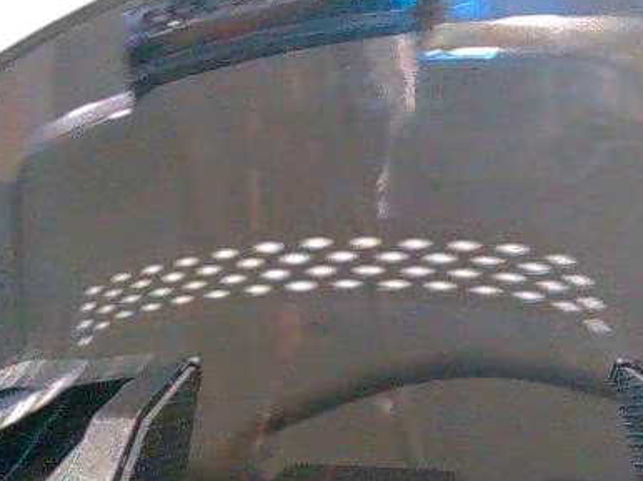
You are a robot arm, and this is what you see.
Operator: Need the farther of the surface at 104,245 and the surface at 543,461 from the camera. Tell me briefly.
Robot: I think the surface at 104,245.
Operator: Distance from the surface at 543,461 to the surface at 537,85? Tell me briefly.
Robot: The distance is about 15.7 centimeters.
Operator: Work out whether the surface at 179,253 or the surface at 500,213 is the more distant one. Tell me briefly.
Robot: The surface at 179,253 is more distant.
Operator: As seen in the photo, which lies farther from the camera: the surface at 175,109 or the surface at 537,85? Tell me briefly.
Robot: I'd go with the surface at 175,109.
Operator: Quick one: depth of the surface at 535,370? Tell me briefly.
Robot: Depth: 27.7 centimeters.
